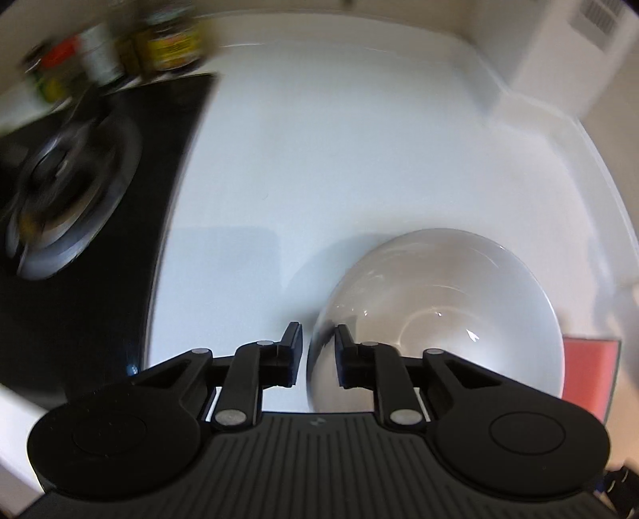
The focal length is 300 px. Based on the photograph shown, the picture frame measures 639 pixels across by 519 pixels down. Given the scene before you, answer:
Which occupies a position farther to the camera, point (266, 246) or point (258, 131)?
point (258, 131)

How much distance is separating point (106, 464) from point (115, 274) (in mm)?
197

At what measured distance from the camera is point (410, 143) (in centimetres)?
26.6

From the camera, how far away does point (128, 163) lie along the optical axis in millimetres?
230

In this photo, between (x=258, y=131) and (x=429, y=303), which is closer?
(x=429, y=303)

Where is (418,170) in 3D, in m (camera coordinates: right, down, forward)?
(0.090, -0.083, 0.252)

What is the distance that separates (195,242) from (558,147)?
46.6cm

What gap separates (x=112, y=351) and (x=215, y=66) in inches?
13.54

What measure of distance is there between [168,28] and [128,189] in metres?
0.222

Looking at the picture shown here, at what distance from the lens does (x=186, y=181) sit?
235 mm

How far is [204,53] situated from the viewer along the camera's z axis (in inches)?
12.59

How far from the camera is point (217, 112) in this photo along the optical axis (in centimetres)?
26.9

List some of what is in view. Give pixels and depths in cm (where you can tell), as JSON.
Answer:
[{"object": "gas burner", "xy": [60, 199]}, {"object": "sponge", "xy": [587, 375]}, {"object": "white bowl", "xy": [439, 311], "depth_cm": 17.8}]

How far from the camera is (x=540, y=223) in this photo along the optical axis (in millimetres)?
243

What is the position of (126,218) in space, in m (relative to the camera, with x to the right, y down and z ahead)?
(-0.164, -0.036, 0.212)

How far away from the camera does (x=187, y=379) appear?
71mm

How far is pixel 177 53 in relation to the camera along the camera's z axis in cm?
28.1

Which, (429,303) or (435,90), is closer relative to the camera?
(429,303)
